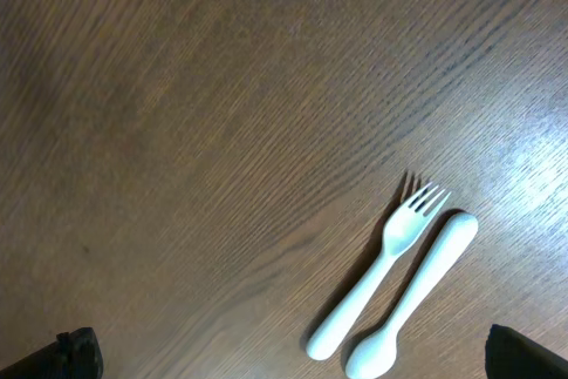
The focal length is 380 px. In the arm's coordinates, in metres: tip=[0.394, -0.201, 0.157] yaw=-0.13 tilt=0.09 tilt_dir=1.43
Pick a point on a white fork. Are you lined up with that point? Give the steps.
White fork: at (408, 222)
Spot straight below the gripper: (284, 181)
Gap right in the image ≈ 0.082 m
Gap up in the image ≈ -0.028 m
Image right, in the arm's axes = (cos(yaw), sin(yaw)) = (cos(-0.13), sin(-0.13)) = (0.992, -0.130)
Image up, in the arm's axes = (-sin(yaw), cos(yaw)) = (0.130, 0.992)
Move = gap right * image right + gap up * image up = 0.082 * (0.992, -0.130) + (-0.028) * (0.130, 0.992) = (0.078, -0.038) m
Target = tip + move = (0.394, -0.201) + (0.078, -0.038) = (0.472, -0.239) m
Length of the move = sqrt(0.078^2 + (-0.038)^2) = 0.087 m
Lined up (within 0.02 m)? 0.087 >= 0.02, so no
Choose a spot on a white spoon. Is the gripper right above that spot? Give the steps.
White spoon: at (374, 353)
Spot straight below the gripper: (284, 181)
Gap right in the image ≈ 0.068 m
Gap up in the image ≈ -0.135 m
Image right, in the arm's axes = (cos(yaw), sin(yaw)) = (cos(-0.13), sin(-0.13)) = (0.992, -0.130)
Image up, in the arm's axes = (-sin(yaw), cos(yaw)) = (0.130, 0.992)
Move = gap right * image right + gap up * image up = 0.068 * (0.992, -0.130) + (-0.135) * (0.130, 0.992) = (0.050, -0.143) m
Target = tip + move = (0.394, -0.201) + (0.050, -0.143) = (0.444, -0.344) m
Length of the move = sqrt(0.050^2 + (-0.143)^2) = 0.151 m
Lined up (within 0.02 m)? 0.151 >= 0.02, so no
